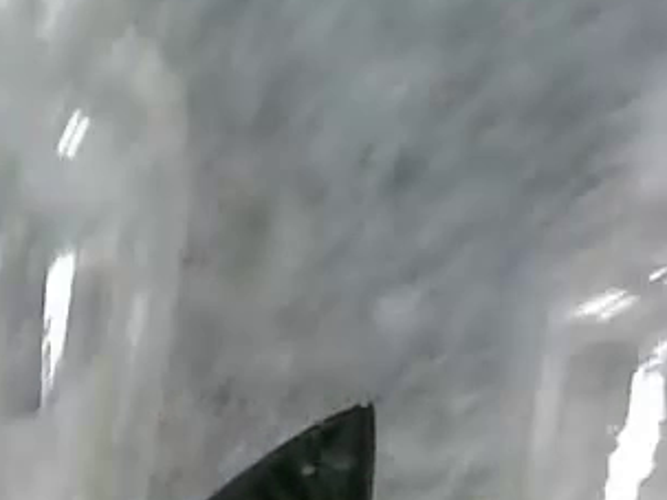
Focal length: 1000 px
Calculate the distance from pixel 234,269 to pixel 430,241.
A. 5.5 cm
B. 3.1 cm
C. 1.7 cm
B
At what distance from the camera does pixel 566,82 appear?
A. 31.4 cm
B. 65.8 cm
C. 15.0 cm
C
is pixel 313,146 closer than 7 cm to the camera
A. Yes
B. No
B
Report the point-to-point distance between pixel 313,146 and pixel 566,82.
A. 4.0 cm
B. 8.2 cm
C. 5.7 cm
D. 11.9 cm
A
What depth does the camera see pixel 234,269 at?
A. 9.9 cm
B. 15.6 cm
B
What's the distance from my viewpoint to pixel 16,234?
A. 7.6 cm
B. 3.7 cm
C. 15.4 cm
C
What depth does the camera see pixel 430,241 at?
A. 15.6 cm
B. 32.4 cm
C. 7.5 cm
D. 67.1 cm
A
